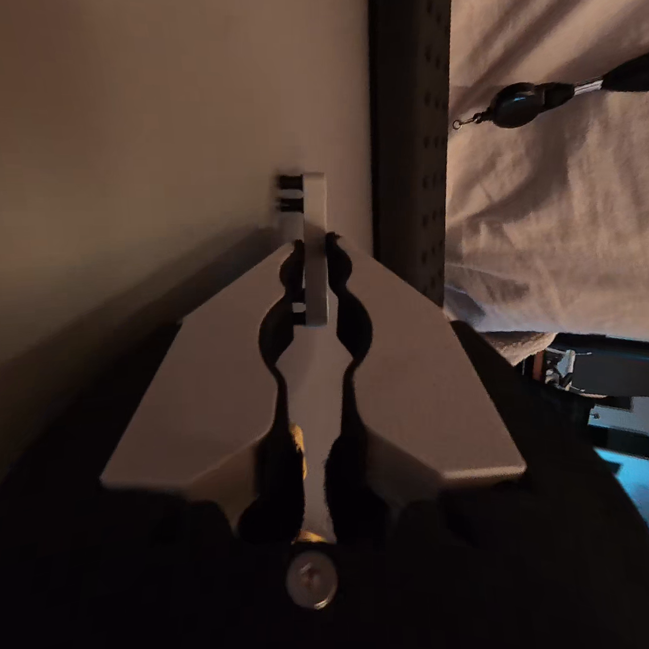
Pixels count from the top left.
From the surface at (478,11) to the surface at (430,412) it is 327 millimeters.
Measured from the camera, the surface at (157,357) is 86 millimeters away.
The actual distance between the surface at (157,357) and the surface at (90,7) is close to 71 millimeters.
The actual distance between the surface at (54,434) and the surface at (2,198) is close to 41 millimeters.
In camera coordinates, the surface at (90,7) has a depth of 79 millimeters.
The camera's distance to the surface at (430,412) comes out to 77 millimeters.
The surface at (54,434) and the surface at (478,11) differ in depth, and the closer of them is the surface at (54,434).
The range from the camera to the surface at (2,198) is 72 millimeters.
